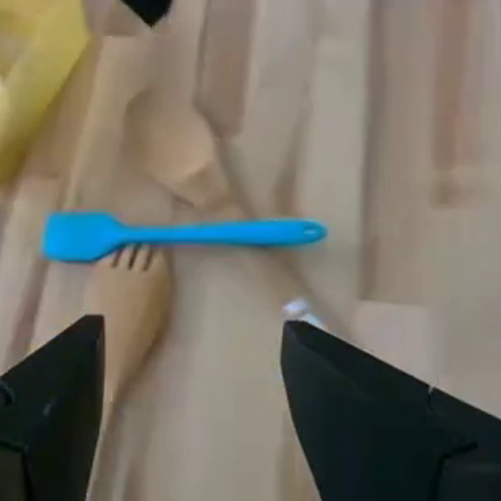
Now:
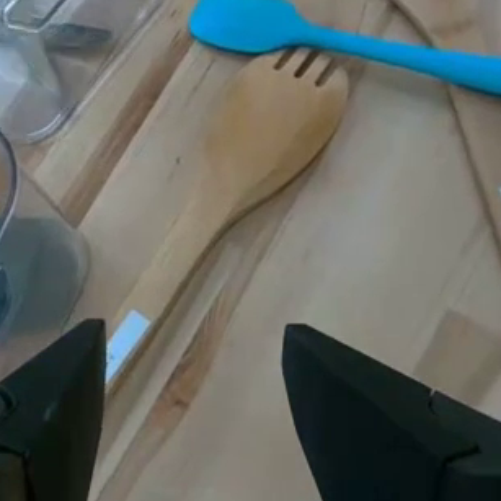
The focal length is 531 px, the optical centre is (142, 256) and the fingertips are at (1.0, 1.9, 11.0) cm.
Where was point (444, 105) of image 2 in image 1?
[234, 262]
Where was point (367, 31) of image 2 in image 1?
[166, 222]
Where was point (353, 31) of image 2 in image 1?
[157, 225]
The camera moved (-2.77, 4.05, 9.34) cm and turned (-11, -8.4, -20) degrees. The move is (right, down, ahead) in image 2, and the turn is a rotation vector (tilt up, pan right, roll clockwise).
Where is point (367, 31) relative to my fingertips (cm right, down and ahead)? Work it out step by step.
Match in image 1: (166, 222)
Lens distortion: small
Corrected for the turn = (166, 222) rotated by (11, 8.4, 20) degrees = (275, 142)
Parallax in y = 142 - 31 = 111 px
Pixels from centre = 142 - 256 = -114 px
Depth = (focal length × move down - pixels from centre × move ahead) / parallax = (531 × 4.05 - (-114) × 9.34) / 111 = (2150.55 - (-1064.76)) / 111 = 3215.31 / 111 = 29.0 cm
Right of the camera ≈ 12.4 cm
Down from the camera ≈ -12.3 cm
Offset = (right, down, depth) - fingertips = (12.4, -12.3, 29.0) - (1.0, 1.9, 11.0) = (11.4, -14.2, 18.0) cm
Is that point where the fingertips would close? no
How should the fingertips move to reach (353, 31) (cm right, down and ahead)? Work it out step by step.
Match in image 1: (157, 225)
Lens distortion: small
Corrected for the turn = (157, 225) rotated by (11, 8.4, 20) degrees = (264, 142)
Parallax in y = 142 - 31 = 111 px
Pixels from centre = 142 - 256 = -114 px
Depth = (focal length × move down - pixels from centre × move ahead) / parallax = (531 × 4.05 - (-114) × 9.34) / 111 = (2150.55 - (-1064.76)) / 111 = 3215.31 / 111 = 29.0 cm
Right of the camera = (x - centre x) × depth / focal length = (353 - 142) × 29.0 / 531 = 11.5 cm
Down from the camera = (y - centre y) × depth / focal length = (31 - 256) × 29.0 / 531 = -12.3 cm
Offset = (right, down, depth) - fingertips = (11.5, -12.3, 29.0) - (1.0, 1.9, 11.0) = (10.5, -14.2, 18.0) cm
Is that point where the fingertips would close? no
